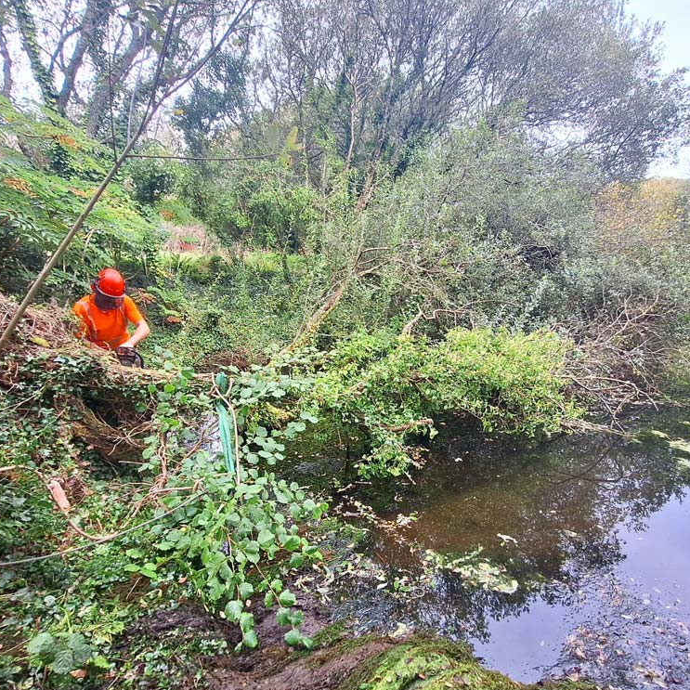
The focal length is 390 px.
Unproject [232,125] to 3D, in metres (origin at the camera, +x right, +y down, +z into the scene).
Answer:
(-3.75, -7.28, 13.07)

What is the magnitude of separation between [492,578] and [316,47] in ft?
46.0

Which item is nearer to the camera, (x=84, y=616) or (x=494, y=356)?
(x=84, y=616)

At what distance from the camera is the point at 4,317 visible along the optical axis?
306cm

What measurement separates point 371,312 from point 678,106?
13533mm

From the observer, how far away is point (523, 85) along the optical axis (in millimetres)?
12117

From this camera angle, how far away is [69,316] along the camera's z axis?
380 centimetres

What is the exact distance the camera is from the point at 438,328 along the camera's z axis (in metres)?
6.30

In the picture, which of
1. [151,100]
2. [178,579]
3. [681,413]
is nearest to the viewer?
[151,100]

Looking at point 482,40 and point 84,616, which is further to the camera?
point 482,40

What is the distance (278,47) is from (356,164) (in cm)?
449

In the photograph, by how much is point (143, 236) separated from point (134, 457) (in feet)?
14.9

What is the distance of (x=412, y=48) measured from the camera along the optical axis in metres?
11.7

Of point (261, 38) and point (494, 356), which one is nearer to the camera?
point (494, 356)

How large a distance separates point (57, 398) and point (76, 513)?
46.2 inches

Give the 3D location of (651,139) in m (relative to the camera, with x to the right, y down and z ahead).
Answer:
(10.02, -6.69, 12.90)

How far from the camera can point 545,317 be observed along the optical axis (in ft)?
22.1

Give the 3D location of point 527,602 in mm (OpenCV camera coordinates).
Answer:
(1392, 1973, 2920)

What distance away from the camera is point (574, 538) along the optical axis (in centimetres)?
359

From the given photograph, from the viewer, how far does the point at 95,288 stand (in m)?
3.65

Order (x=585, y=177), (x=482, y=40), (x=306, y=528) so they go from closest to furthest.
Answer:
1. (x=306, y=528)
2. (x=585, y=177)
3. (x=482, y=40)

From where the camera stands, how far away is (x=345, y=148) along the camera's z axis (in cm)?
1225

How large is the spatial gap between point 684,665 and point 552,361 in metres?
2.89
